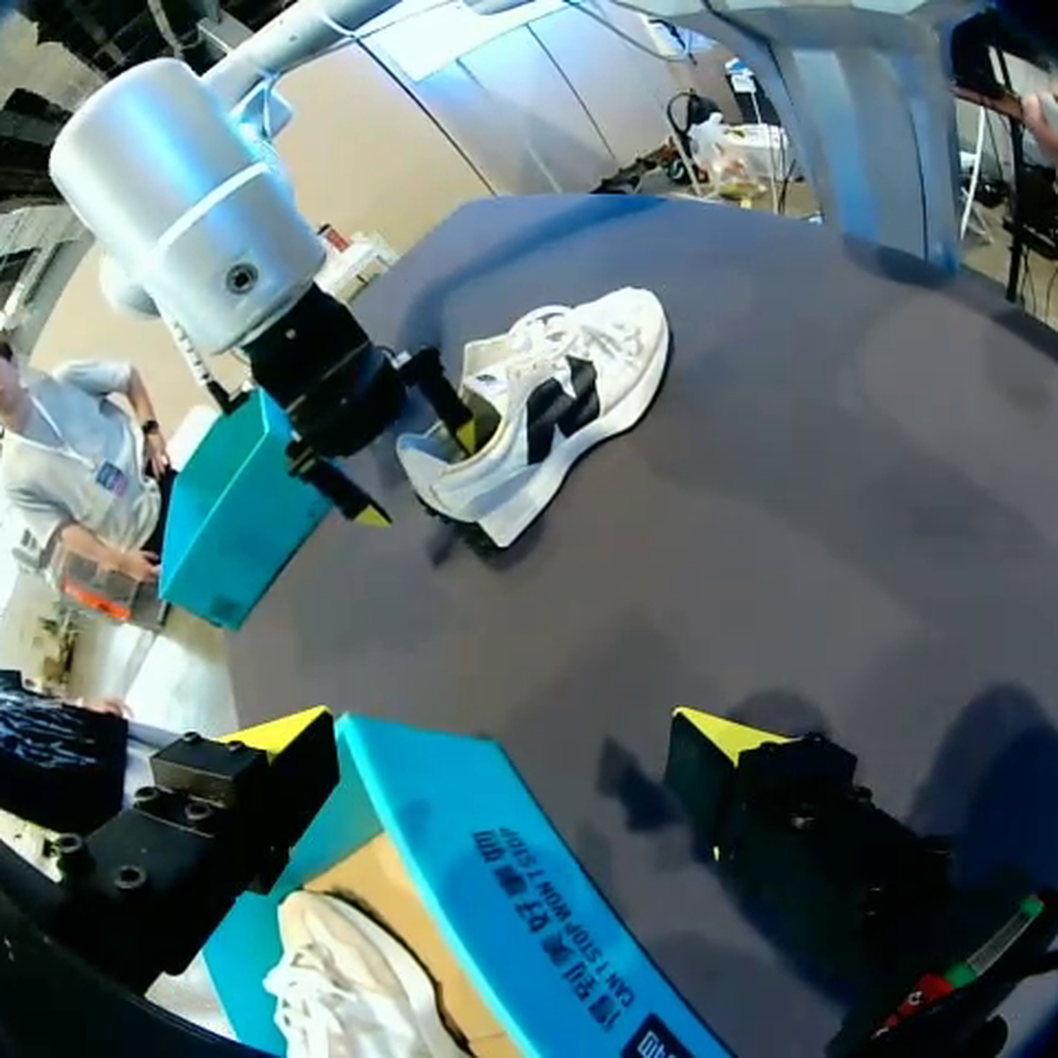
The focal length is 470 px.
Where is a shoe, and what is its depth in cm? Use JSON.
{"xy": [549, 386], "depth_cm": 35.3}
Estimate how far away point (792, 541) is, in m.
0.275
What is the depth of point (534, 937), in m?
0.166
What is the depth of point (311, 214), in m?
1.710
